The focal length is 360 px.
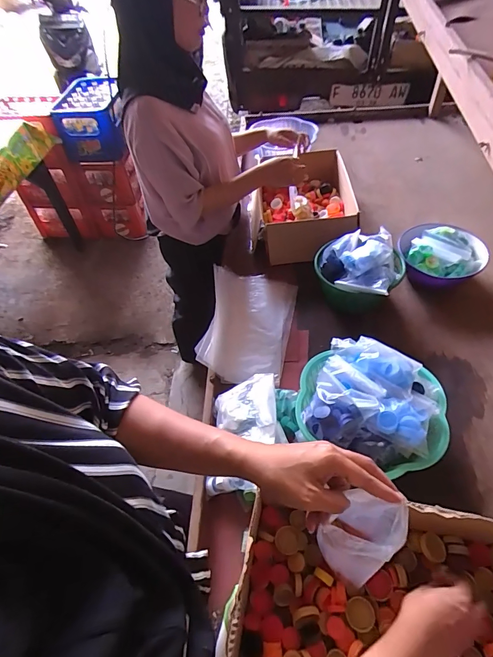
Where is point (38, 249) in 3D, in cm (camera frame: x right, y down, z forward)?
(-127.2, -48.4, 222.1)

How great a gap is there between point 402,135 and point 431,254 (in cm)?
80.6

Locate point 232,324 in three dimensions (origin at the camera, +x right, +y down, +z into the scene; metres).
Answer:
(-0.034, -0.010, 0.864)

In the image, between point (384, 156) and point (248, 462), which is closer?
point (248, 462)

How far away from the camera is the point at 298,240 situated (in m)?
0.985

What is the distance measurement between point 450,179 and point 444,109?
0.557m

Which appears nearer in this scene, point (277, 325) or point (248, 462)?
point (248, 462)

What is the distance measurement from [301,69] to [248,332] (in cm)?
192.1

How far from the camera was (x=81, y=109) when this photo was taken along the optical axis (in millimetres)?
1718

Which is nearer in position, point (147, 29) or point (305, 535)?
point (305, 535)

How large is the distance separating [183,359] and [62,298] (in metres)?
0.916

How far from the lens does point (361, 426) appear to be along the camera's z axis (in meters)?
0.615

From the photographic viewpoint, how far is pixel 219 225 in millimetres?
955

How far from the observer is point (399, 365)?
25.85 inches

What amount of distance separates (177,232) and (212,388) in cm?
46.6

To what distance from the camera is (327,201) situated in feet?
3.709

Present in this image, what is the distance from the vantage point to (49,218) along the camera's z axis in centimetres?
218.2

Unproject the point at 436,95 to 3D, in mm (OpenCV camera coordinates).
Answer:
(802, -984, 1531)

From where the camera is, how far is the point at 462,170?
1194 mm

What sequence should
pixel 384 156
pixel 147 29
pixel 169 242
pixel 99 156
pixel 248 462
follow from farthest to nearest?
pixel 99 156, pixel 384 156, pixel 169 242, pixel 147 29, pixel 248 462

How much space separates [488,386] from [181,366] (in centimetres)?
123.3

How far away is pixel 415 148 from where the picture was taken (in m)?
1.324

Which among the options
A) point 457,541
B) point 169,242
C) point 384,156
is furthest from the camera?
point 384,156
